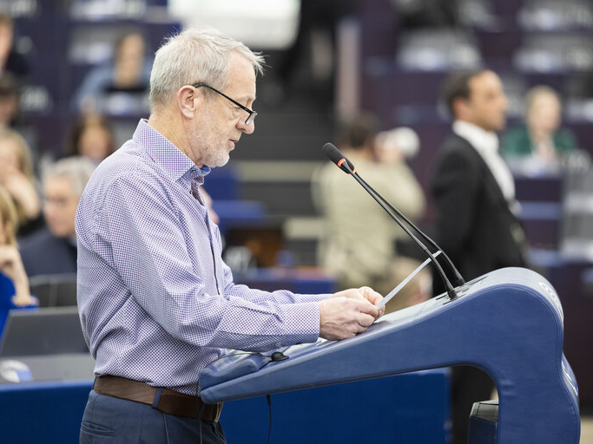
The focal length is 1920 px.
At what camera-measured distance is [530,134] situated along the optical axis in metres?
13.5

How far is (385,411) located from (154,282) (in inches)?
69.5

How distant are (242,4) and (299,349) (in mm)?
19697

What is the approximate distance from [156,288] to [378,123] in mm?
12494

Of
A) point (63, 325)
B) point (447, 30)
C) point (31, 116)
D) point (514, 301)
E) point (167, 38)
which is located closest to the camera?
point (514, 301)

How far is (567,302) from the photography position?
1054cm

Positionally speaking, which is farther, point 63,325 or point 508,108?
point 508,108

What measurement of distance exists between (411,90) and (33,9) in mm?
3486

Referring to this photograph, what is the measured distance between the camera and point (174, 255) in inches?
131

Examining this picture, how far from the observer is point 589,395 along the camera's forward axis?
10.4 metres

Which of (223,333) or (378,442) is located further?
(378,442)

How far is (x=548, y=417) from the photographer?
3208mm

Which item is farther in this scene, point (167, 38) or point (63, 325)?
point (63, 325)

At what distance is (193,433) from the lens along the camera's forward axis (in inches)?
139

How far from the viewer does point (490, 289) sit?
3179 mm

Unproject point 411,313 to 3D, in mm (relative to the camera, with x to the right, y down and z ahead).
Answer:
(209, 167, 3506)

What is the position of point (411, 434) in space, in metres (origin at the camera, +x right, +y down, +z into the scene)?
(0.29, 0.54, 4.94)

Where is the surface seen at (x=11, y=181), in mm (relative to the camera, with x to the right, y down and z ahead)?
(-1410, -200, 9541)

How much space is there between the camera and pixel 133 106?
13743 mm

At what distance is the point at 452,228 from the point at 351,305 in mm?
4460

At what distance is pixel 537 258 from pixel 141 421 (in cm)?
758

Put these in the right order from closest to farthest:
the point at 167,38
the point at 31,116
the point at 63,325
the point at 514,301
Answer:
1. the point at 514,301
2. the point at 167,38
3. the point at 63,325
4. the point at 31,116

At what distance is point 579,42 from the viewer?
17.0 m
